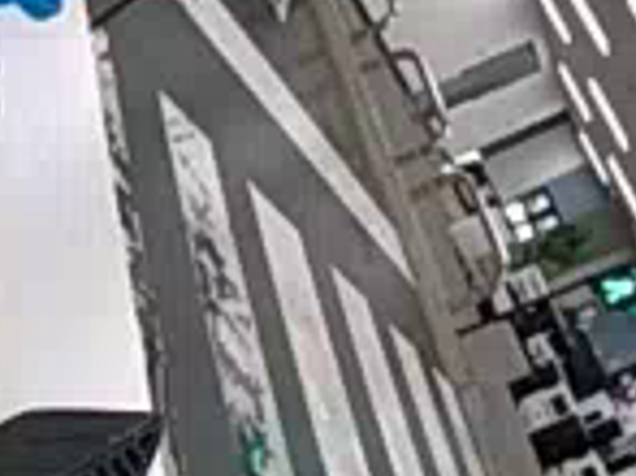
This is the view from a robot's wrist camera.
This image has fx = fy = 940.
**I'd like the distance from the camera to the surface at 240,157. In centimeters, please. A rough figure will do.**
419 centimeters

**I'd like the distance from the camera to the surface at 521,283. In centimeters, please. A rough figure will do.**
773 centimeters

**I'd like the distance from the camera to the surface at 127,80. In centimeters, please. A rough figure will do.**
329 centimeters

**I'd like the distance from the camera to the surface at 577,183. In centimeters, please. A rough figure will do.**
766 centimeters

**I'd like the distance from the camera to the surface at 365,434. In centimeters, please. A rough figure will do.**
409 centimeters

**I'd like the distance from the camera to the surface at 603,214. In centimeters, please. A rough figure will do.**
761 centimeters

